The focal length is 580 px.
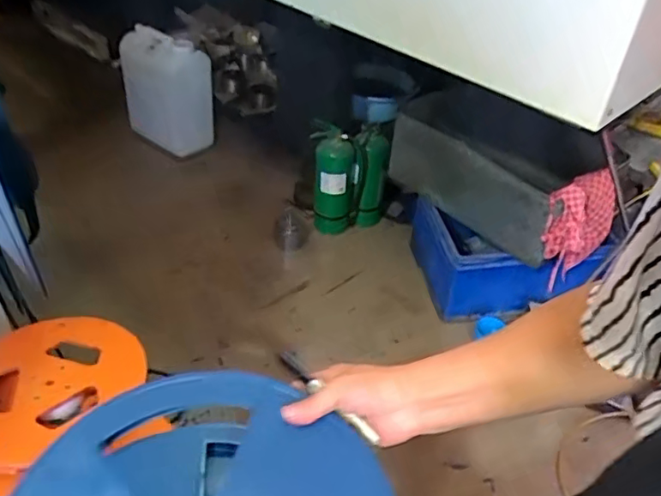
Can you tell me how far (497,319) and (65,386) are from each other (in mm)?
1186

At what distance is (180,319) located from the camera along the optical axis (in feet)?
6.06

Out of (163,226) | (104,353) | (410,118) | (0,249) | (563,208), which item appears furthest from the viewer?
(163,226)

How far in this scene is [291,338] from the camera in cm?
159.2

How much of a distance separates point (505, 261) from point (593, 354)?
3.997 feet

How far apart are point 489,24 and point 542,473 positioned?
96.9 cm

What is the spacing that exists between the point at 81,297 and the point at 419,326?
37.76 inches

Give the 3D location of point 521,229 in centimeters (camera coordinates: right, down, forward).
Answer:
(48.1, -4.6, 143.5)

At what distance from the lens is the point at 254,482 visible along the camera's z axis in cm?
48.9

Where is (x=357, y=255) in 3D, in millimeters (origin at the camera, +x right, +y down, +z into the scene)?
(88, 23, 1847)

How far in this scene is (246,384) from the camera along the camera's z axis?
52.6 centimetres

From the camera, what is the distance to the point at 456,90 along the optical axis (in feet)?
5.31

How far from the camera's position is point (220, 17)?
2498 millimetres

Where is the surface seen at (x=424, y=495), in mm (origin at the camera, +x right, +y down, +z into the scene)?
(212, 554, 1288)

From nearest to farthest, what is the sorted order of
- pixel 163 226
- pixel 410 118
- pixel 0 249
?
pixel 0 249 < pixel 410 118 < pixel 163 226

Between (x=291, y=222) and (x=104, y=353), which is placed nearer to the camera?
(x=104, y=353)

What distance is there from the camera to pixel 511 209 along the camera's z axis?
143.6 centimetres

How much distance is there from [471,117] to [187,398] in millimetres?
1324

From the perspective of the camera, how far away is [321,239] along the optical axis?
189.2 cm

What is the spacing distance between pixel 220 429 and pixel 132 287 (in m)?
1.34

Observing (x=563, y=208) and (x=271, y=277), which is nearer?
(x=563, y=208)

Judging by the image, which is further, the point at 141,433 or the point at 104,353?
the point at 104,353

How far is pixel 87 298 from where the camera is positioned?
1679mm
